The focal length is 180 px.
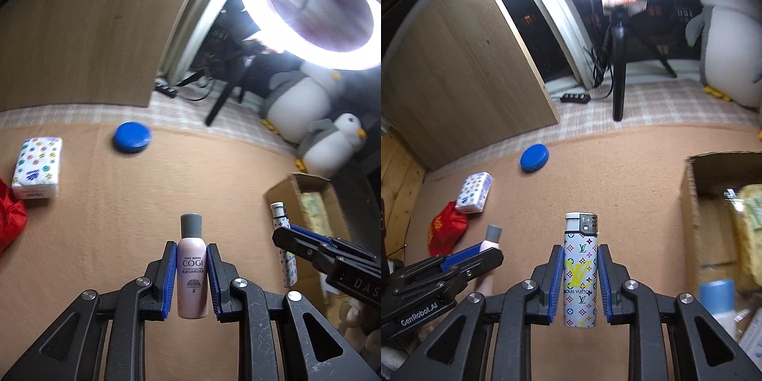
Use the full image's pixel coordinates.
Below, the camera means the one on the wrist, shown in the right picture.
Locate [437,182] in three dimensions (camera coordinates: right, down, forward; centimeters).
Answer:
(-43.2, -3.3, 46.9)

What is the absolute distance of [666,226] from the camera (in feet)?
0.56

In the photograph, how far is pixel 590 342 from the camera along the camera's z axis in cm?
14.0

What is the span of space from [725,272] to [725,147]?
0.17m

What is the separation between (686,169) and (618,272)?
0.10 metres

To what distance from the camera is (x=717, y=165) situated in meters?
0.13

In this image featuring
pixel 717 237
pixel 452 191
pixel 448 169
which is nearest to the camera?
pixel 717 237

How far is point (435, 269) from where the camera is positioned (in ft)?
0.44

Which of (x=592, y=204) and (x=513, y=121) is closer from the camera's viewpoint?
(x=592, y=204)

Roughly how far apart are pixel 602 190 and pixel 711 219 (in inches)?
5.28

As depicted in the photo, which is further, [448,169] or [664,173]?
[448,169]

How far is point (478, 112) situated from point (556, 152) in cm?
21.2

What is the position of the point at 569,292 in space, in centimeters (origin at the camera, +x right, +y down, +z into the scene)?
(-0.2, 6.7, 10.7)

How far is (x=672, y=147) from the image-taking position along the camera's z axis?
21.1 cm

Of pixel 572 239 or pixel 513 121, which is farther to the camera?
pixel 513 121

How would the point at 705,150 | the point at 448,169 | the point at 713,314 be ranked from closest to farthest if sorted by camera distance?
the point at 713,314
the point at 705,150
the point at 448,169

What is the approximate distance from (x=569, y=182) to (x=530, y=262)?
11.8 centimetres

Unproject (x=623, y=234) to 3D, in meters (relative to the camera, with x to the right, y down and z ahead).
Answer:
(0.057, 0.047, 0.186)

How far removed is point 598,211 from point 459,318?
0.18 m

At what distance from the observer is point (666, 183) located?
0.631ft

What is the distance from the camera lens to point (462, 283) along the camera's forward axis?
0.11 metres

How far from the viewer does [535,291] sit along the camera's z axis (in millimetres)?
73

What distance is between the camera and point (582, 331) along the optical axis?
0.15 metres
